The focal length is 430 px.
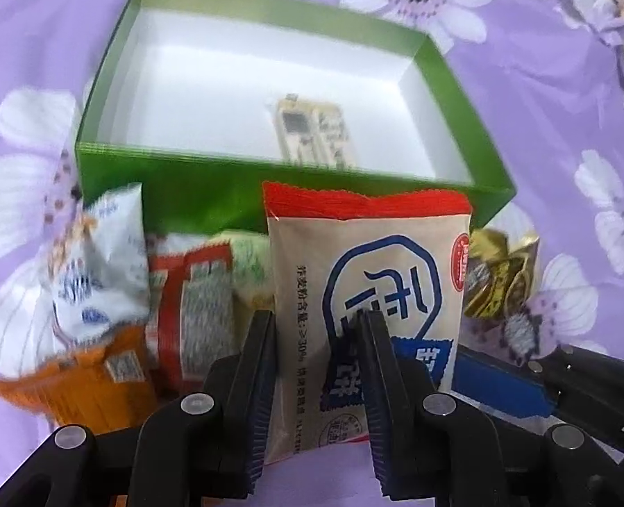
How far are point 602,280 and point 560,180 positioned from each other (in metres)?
0.129

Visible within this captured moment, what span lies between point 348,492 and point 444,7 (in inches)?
23.69

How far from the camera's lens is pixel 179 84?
313mm

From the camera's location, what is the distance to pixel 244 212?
23.9cm

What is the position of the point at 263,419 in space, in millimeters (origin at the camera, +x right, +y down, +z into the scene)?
(-11, 37, 91)

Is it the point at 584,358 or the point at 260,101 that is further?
the point at 260,101

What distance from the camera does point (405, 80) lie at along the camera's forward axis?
0.396 meters

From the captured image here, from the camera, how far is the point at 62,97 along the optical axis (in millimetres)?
263

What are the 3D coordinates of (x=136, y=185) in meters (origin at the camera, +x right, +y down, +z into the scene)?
(-0.090, -0.033, 0.203)

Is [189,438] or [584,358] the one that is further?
[584,358]

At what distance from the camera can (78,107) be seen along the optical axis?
0.263 metres

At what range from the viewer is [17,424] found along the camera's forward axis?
6.33 inches

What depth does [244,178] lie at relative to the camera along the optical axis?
212 mm

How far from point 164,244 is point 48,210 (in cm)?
7.8

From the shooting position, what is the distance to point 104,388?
0.152m

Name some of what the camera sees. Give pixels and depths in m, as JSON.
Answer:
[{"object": "green box", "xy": [159, 162], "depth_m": 0.192}]

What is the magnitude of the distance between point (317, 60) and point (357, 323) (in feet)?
1.058
